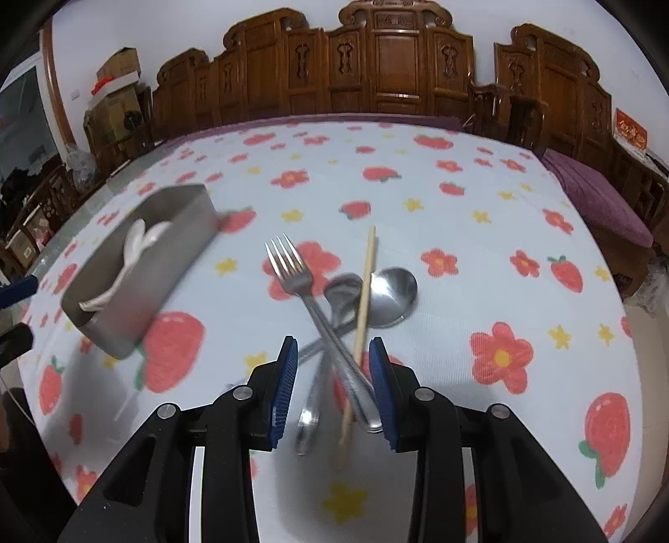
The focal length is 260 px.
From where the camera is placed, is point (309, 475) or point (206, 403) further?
point (206, 403)

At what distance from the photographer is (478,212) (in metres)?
0.26

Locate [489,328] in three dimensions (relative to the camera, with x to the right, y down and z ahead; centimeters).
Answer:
(11.8, 3.5, 16.6)

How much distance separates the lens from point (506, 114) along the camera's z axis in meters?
0.42

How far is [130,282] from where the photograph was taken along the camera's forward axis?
0.563ft

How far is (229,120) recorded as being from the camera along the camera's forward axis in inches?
47.68

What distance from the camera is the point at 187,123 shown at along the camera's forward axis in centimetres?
128.5

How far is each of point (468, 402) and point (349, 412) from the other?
0.08 meters

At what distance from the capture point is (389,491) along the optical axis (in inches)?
4.18

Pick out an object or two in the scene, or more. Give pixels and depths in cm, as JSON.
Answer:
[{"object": "crossed fork", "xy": [312, 303], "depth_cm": 19.6}, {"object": "tray", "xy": [167, 255], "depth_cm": 21.0}]

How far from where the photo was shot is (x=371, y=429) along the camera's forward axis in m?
0.13

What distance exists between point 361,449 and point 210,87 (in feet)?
5.85

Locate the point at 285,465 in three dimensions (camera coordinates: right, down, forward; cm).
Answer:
(-2.8, 10.9, 12.2)

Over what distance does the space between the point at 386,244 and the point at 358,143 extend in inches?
11.15

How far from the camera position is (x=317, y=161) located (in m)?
0.38

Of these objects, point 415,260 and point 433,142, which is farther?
point 433,142

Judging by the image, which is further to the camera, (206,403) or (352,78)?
(352,78)

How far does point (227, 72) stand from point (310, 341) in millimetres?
1634
